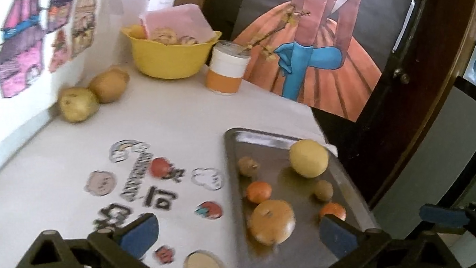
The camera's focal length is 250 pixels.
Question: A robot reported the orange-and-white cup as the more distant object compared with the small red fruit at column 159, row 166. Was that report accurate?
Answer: yes

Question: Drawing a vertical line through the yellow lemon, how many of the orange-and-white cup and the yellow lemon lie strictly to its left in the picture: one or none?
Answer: one

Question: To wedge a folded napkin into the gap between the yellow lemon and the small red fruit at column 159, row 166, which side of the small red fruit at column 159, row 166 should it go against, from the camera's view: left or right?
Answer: right

